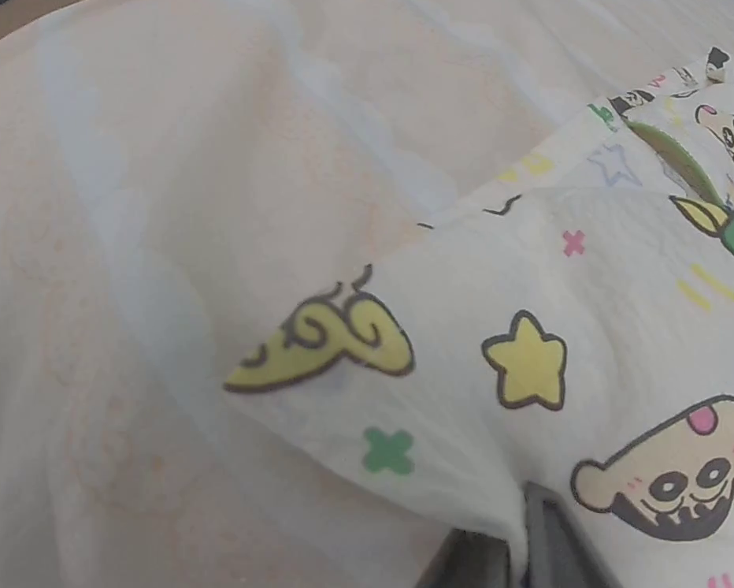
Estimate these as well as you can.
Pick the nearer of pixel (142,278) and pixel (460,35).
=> pixel (142,278)
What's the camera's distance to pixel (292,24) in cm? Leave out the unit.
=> 14.2
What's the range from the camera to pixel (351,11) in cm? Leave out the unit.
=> 15.6
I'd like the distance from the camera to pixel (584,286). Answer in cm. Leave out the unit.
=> 8.5
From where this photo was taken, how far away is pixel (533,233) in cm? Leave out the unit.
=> 9.0
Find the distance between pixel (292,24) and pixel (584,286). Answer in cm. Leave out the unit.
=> 14.0
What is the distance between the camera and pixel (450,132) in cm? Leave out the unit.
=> 12.2
